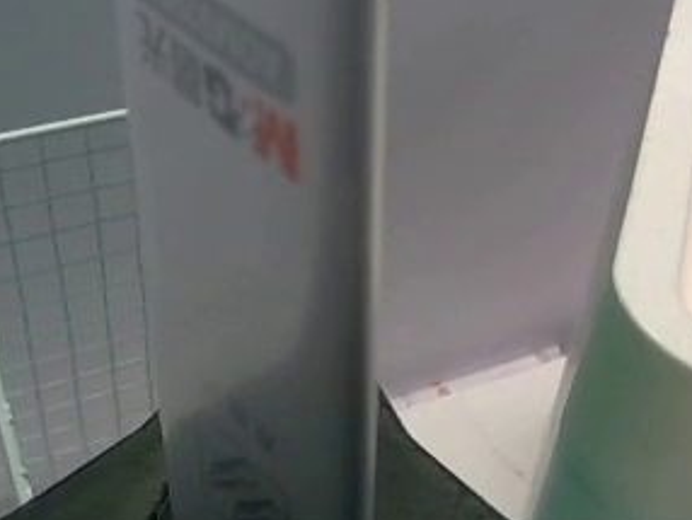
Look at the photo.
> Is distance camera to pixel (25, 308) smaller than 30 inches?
Yes.
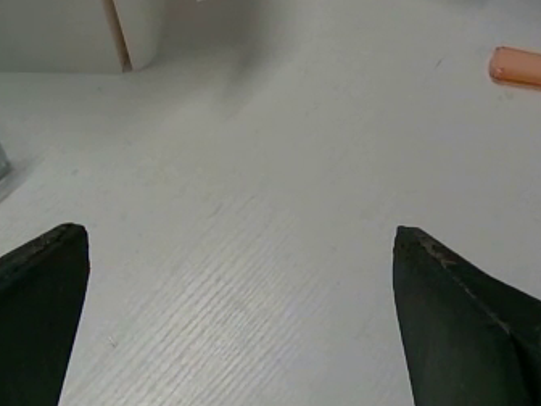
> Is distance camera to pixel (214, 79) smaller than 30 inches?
Yes.
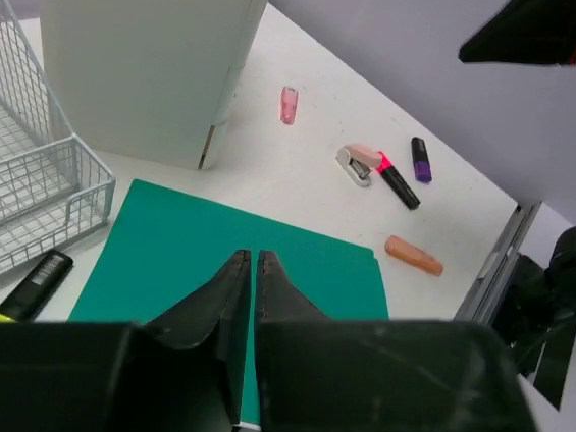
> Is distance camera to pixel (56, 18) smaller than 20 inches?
Yes.
